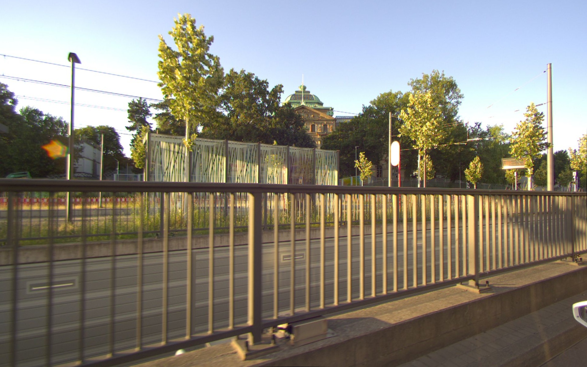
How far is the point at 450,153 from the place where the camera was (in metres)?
56.6

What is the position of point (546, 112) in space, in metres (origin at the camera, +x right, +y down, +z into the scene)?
(17.04, -4.79, 20.49)

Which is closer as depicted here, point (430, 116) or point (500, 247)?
point (500, 247)

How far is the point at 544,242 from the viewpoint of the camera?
13.4 ft

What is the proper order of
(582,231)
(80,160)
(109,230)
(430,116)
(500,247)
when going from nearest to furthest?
(500,247), (582,231), (109,230), (430,116), (80,160)

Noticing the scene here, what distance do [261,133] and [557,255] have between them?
46.3 metres

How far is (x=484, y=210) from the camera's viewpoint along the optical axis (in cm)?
329

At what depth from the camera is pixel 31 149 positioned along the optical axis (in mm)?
44596

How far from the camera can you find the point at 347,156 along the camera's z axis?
58964 millimetres

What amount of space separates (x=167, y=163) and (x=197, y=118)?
1.78 m

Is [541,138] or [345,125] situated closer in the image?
[541,138]

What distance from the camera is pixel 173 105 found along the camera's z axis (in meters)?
8.06

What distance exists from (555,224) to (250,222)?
19.4 ft

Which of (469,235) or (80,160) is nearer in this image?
(469,235)

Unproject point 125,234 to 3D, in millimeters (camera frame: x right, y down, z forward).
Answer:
(-3642, 1002, 6431)

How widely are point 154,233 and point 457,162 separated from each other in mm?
68228

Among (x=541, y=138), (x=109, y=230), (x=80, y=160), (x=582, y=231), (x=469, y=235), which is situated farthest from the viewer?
(x=80, y=160)

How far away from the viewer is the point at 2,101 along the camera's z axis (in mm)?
49026

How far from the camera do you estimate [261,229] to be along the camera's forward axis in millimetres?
7558

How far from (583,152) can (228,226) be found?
28.4 m

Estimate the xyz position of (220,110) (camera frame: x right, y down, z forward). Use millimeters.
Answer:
(-2104, -2013, 8413)

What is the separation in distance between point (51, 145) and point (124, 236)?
56129 mm

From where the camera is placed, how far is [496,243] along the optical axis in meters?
3.47
